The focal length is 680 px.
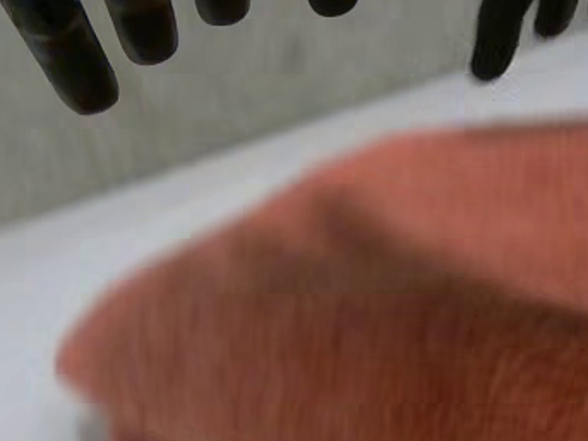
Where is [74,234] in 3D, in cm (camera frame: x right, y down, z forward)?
(-16.9, 1.2, 53.9)

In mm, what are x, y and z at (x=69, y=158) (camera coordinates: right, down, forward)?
(-197, -53, 621)

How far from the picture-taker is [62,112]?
61.3 cm

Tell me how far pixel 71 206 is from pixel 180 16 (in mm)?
199

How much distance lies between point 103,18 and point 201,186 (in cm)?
17.0

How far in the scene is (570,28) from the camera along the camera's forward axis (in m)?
0.84

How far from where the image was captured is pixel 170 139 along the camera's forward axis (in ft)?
2.15

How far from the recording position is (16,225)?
61.0cm

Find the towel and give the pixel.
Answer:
[407, 371]

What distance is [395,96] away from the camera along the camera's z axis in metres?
0.73

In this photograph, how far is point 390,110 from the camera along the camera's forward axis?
2.253 feet

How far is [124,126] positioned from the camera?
2.088 feet

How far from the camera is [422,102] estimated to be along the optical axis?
2.248ft
